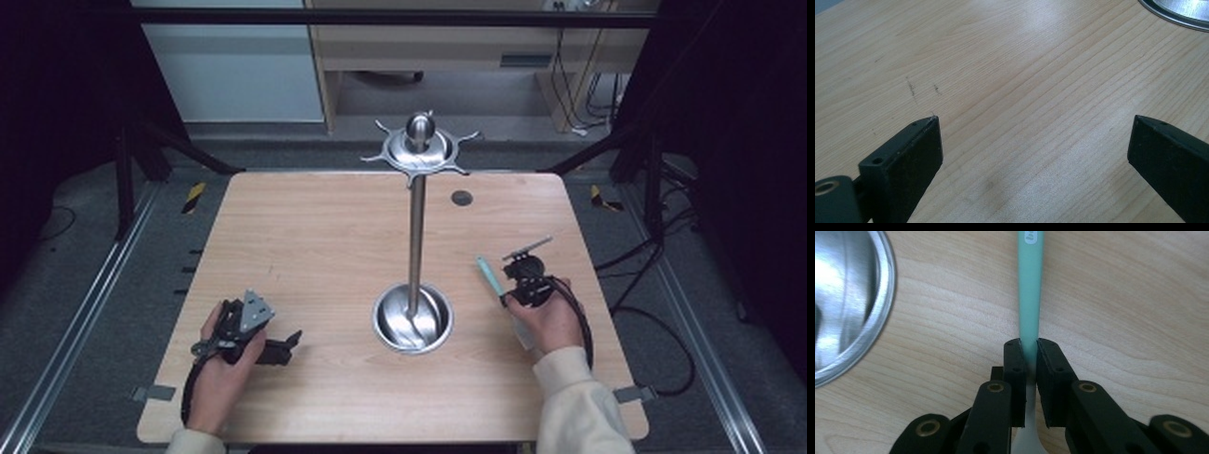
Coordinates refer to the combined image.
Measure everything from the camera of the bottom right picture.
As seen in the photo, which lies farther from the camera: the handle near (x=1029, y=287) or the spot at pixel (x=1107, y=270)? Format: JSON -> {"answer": "spot at pixel (x=1107, y=270)"}
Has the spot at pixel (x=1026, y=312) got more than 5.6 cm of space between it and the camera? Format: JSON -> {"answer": true}
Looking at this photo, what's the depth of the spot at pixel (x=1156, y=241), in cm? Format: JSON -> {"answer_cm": 13.2}
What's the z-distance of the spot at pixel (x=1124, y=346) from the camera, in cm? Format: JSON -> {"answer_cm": 12.6}
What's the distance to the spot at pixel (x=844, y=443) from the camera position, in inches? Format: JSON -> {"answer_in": 5.0}
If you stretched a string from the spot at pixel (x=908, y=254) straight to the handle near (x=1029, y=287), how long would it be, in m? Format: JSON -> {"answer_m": 0.101}
